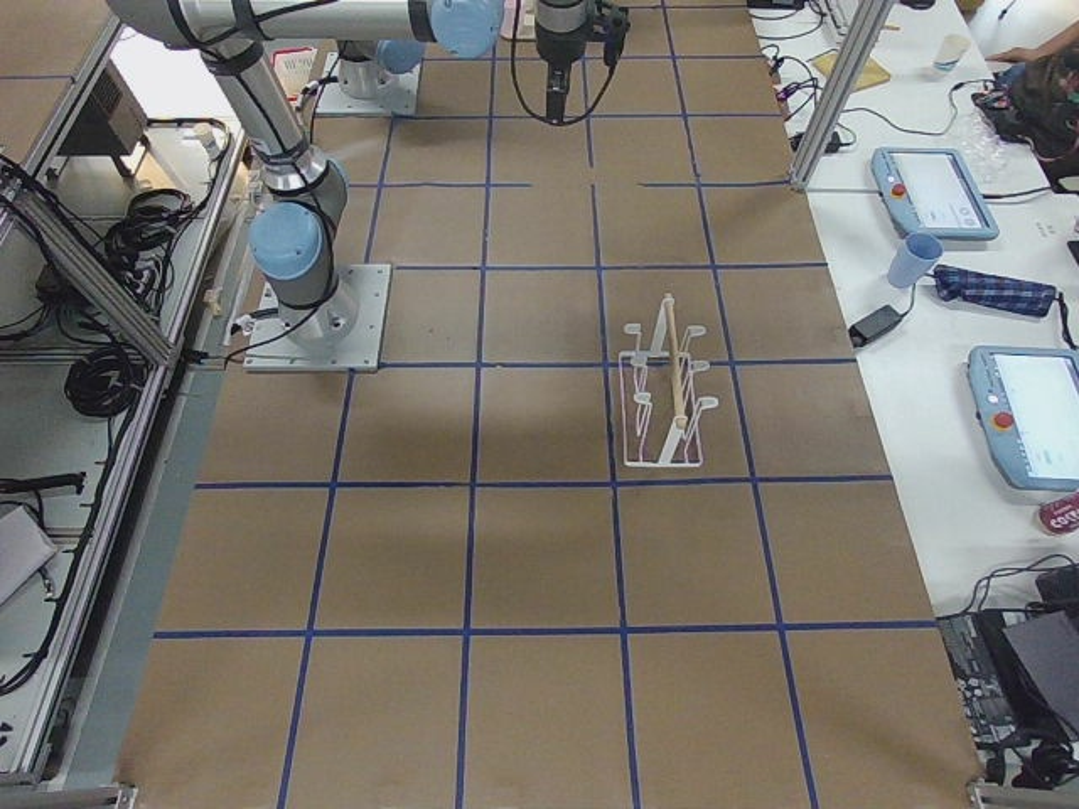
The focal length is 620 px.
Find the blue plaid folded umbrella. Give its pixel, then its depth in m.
(956, 285), 1.324 m
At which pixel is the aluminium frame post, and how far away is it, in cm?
(865, 34), 109.9 cm
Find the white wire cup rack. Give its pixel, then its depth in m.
(661, 413), 1.112 m
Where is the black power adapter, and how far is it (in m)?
(885, 316), 1.300 m
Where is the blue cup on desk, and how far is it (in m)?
(917, 253), 1.303 m
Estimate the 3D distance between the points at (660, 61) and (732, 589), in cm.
135.5
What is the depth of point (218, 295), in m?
2.259
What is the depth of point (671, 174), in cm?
143.7
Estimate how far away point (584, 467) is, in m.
1.076
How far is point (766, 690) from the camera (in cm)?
90.1
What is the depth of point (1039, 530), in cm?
108.6
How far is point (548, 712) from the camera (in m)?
0.891
